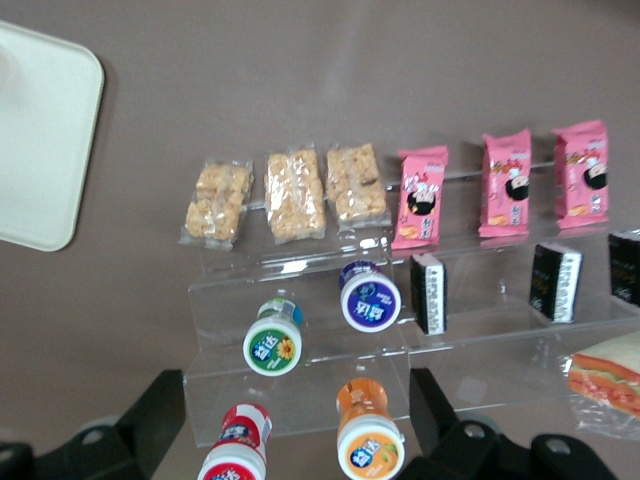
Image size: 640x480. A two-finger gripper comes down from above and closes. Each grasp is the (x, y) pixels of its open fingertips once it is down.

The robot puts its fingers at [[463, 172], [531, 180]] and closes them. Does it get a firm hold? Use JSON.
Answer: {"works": true}

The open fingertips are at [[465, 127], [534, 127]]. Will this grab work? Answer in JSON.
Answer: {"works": false, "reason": "slips"}

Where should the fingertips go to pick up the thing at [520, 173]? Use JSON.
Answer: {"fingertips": [[462, 194], [531, 195]]}

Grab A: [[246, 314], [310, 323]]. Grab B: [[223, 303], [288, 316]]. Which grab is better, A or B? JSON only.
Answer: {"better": "A", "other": "finger_hits_object"}

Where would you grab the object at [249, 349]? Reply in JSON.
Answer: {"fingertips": [[239, 327], [310, 347]]}

